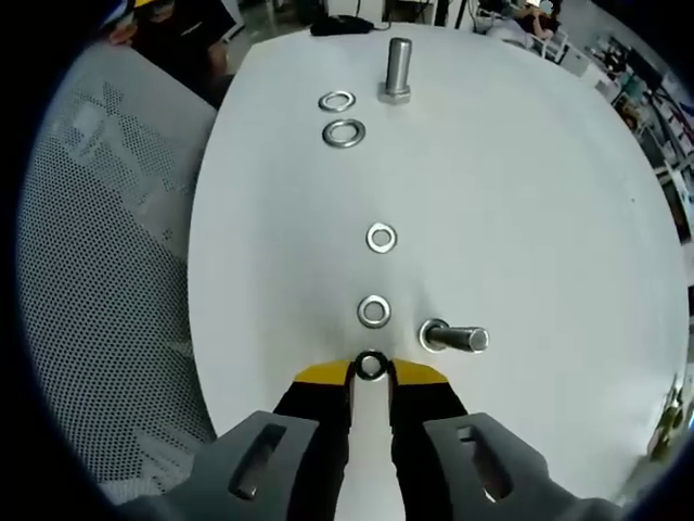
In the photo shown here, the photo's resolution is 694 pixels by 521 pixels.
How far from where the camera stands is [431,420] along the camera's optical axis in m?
0.060

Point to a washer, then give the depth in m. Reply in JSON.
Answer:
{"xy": [371, 366], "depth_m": 0.122}

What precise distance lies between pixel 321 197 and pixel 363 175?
0.034 meters

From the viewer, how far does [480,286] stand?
5.26 inches

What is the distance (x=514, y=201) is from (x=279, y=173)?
0.188 meters

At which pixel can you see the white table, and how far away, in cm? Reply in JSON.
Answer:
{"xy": [521, 195], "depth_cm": 15.3}

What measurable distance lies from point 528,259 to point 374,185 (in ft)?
0.418

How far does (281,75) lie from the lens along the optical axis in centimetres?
20.9

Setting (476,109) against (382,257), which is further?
(476,109)

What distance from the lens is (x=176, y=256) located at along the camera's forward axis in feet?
0.511

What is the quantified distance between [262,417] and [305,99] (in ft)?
0.831

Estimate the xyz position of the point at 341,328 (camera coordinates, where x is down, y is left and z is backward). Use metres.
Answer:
(0.040, 0.012, -0.128)

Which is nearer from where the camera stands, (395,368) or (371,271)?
(395,368)

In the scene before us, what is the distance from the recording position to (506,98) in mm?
196

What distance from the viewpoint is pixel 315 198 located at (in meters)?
0.152

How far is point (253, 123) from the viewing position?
0.181 metres

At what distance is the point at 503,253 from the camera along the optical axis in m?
0.140

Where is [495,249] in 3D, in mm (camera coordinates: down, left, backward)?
(-7, -92, -140)

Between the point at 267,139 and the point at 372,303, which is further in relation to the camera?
the point at 267,139
